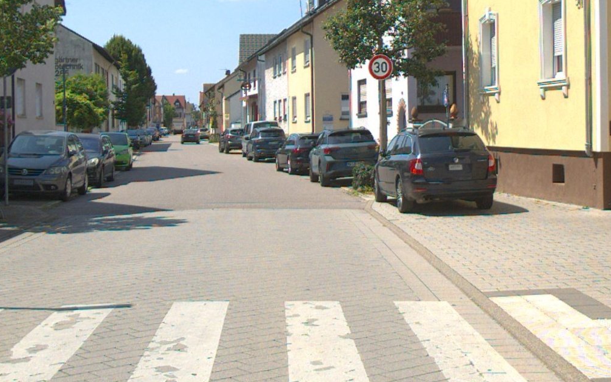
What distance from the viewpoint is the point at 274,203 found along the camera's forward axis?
70.5ft

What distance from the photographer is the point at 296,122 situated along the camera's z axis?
181 ft

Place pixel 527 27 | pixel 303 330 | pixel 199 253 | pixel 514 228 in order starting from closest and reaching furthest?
pixel 303 330 < pixel 199 253 < pixel 514 228 < pixel 527 27

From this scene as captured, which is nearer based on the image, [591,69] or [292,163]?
[591,69]

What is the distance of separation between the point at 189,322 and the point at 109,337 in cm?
72

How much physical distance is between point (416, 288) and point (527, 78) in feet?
37.8

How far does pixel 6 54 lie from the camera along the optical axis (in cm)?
1818

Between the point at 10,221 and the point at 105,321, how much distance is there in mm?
10706

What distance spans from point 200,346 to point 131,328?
2.86 ft

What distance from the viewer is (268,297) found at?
368 inches

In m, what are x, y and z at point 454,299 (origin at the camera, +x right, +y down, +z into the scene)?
(1.41, 0.97, 9.24)

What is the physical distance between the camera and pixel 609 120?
16892mm

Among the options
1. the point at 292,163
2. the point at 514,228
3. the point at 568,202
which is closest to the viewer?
the point at 514,228

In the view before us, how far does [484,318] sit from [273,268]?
3526mm

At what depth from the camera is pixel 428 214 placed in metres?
17.6

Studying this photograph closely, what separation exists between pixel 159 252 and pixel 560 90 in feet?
30.3

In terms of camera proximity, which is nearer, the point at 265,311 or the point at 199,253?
the point at 265,311

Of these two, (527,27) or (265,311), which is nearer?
(265,311)

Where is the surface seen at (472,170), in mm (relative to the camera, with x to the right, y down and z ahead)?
(2952, -337, 17194)

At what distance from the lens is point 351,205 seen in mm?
20696

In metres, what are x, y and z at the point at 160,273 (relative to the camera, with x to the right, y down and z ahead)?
(-1.61, 0.87, 11.06)

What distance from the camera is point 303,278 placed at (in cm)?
1057

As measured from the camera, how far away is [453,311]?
8.68 m
